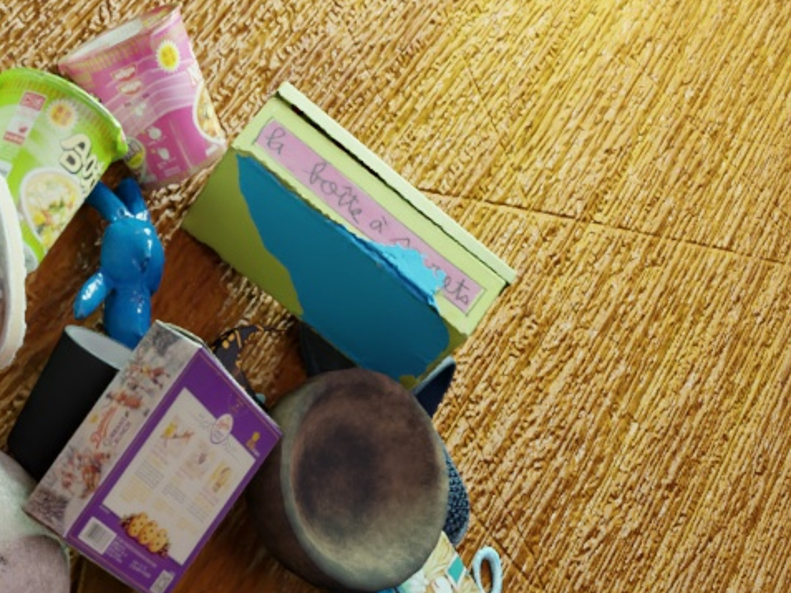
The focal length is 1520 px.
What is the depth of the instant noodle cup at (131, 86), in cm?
108.7
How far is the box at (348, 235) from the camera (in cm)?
111.6
